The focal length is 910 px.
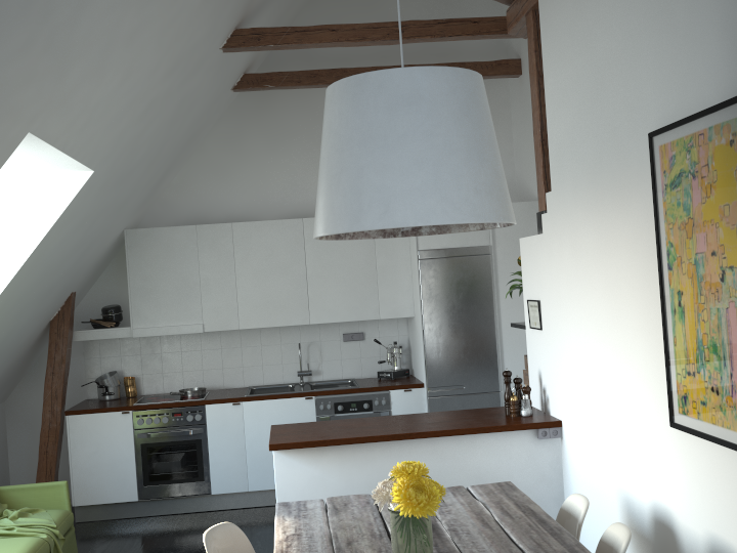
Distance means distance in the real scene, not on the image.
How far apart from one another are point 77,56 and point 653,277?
8.88 feet

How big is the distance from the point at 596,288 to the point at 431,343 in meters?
3.08

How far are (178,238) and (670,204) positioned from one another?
4.95m

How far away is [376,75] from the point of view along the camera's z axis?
2.89 m

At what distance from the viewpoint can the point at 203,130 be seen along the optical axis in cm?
780

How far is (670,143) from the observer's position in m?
3.47

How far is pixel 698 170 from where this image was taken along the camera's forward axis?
3256 mm

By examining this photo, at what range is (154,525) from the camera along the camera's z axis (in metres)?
7.05

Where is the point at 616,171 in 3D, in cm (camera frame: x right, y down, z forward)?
(112, -47, 413)

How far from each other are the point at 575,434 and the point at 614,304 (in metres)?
1.03

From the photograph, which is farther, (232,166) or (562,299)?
(232,166)

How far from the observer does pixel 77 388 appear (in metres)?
7.98

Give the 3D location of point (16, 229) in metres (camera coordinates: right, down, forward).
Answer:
(-2.16, -0.29, 5.55)

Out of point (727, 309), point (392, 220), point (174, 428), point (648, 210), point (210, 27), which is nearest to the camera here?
point (392, 220)

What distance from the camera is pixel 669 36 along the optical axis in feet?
11.4

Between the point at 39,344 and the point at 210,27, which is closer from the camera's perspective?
the point at 210,27

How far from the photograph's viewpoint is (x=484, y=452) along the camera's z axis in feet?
17.2

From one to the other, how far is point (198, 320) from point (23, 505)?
2.20 meters

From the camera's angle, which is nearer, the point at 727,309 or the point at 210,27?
the point at 727,309

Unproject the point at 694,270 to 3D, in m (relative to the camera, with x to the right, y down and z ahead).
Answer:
(1.20, -0.02, 3.35)

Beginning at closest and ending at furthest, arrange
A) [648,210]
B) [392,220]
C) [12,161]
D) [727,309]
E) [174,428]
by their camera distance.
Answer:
[392,220] < [727,309] < [648,210] < [12,161] < [174,428]

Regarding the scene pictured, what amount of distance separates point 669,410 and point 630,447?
596 millimetres

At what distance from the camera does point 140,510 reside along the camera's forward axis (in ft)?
24.1
